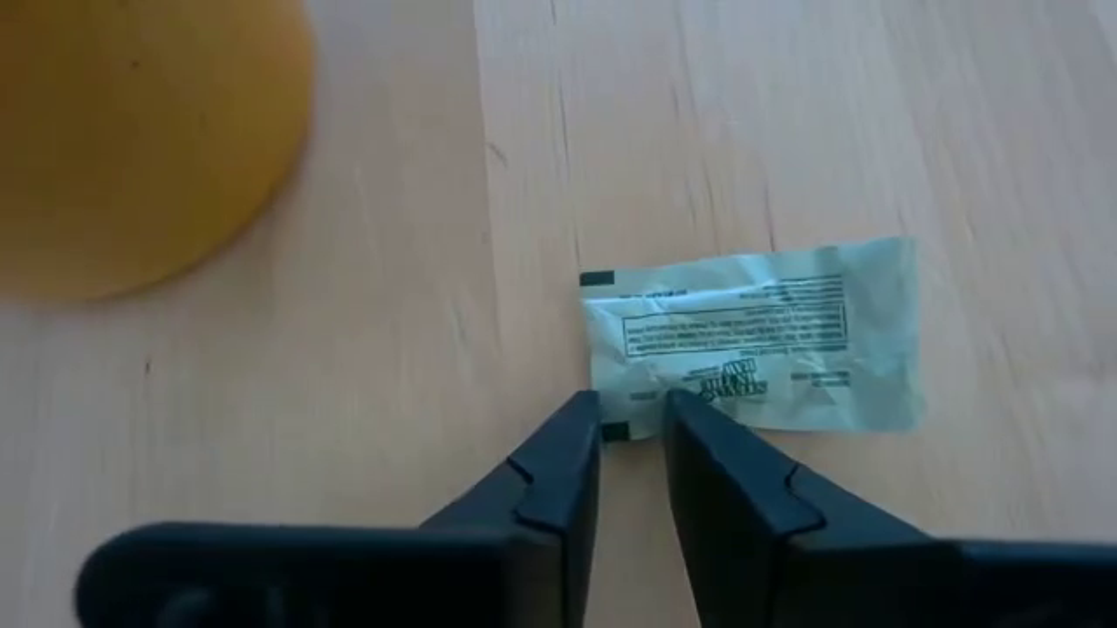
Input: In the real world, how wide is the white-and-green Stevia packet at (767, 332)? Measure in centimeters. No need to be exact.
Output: roughly 3 centimeters
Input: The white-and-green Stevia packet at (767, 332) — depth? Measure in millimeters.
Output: roughly 103 millimeters
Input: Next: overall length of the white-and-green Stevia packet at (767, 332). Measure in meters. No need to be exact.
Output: roughly 0.06 meters
